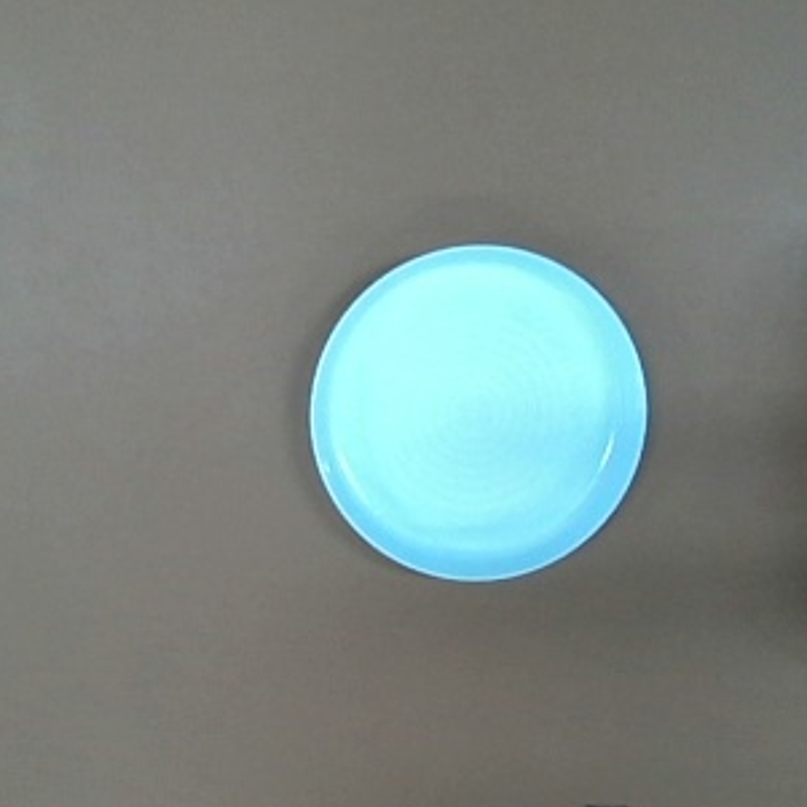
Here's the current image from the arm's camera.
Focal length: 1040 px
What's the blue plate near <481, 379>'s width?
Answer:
approx. 18.5 cm
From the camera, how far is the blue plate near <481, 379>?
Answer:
approx. 58.3 cm
